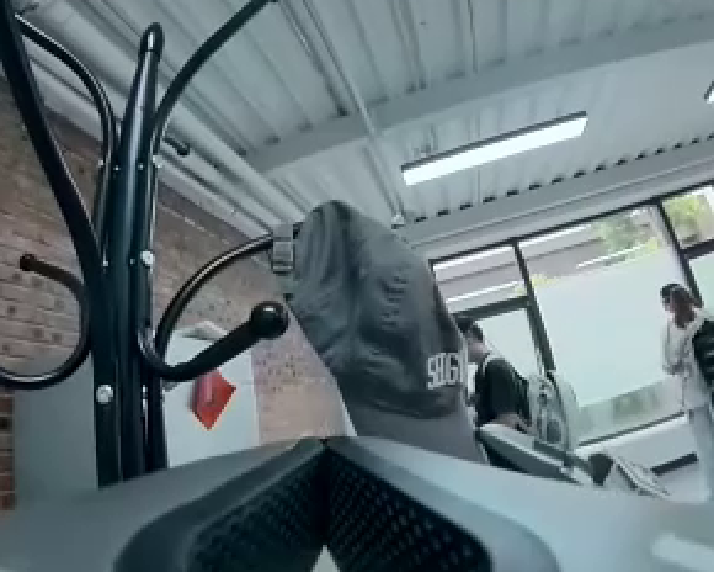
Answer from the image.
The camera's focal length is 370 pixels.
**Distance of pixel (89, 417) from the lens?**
Relative to the camera, pixel (89, 417) sits at a depth of 0.68 m.

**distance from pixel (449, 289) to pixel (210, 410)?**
A string stretched from pixel (449, 289) to pixel (210, 410) would measure 3.28 m.

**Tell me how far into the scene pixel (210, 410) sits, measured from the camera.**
The camera is separated from pixel (210, 410) by 0.90 m.

